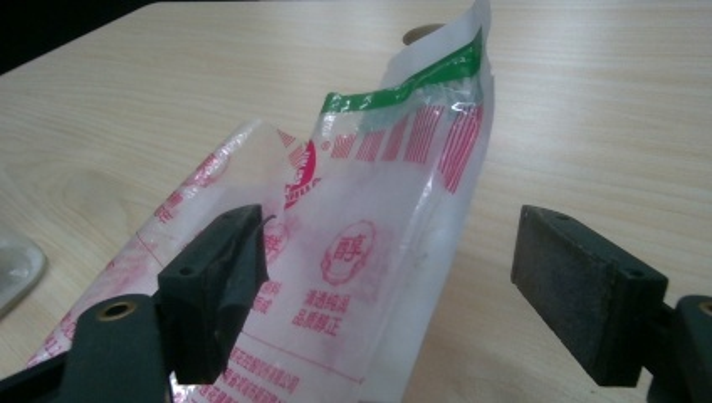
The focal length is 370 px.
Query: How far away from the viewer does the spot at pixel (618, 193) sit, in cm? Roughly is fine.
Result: 18 cm
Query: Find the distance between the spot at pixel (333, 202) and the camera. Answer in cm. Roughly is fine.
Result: 12 cm
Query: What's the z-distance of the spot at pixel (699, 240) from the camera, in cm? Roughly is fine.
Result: 16 cm
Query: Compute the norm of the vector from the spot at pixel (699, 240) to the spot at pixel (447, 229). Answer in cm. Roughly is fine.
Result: 14 cm
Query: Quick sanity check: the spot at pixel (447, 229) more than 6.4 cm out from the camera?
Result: yes
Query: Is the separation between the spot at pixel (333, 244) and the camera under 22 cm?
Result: yes
